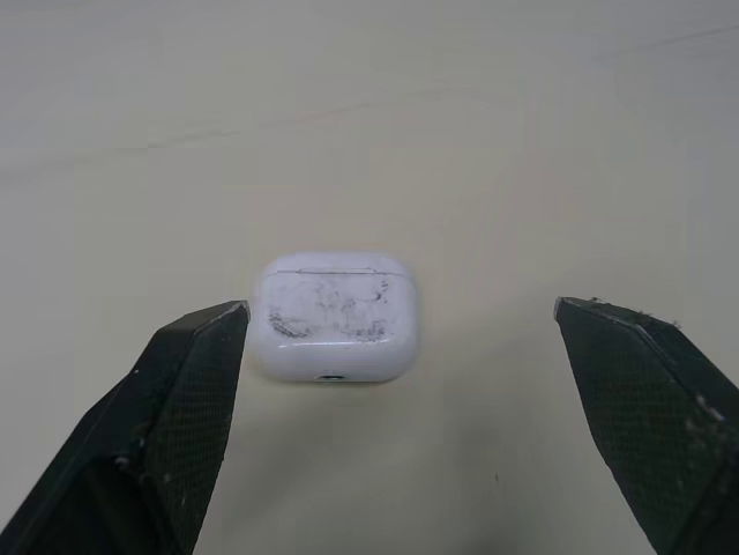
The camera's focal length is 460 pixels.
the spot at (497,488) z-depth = 10 cm.
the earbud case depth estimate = 13 cm.
